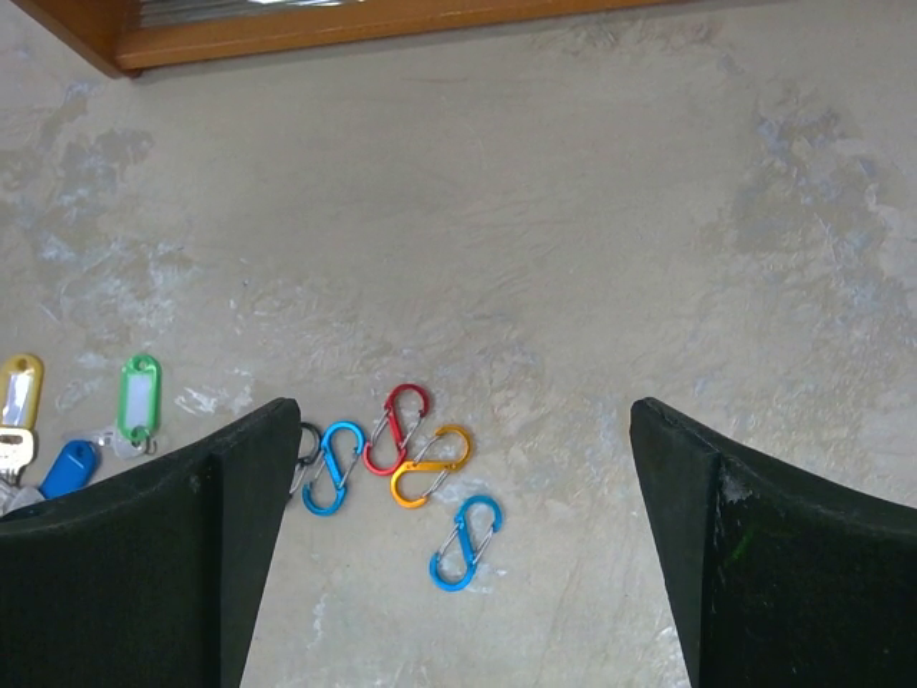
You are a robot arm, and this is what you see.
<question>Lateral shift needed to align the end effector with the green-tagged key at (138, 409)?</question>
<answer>left 18.5 centimetres</answer>
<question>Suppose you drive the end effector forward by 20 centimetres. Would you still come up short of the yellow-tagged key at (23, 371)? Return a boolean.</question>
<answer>false</answer>
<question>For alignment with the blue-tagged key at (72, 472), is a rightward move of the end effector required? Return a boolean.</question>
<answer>false</answer>
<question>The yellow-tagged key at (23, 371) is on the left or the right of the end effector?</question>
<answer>left</answer>
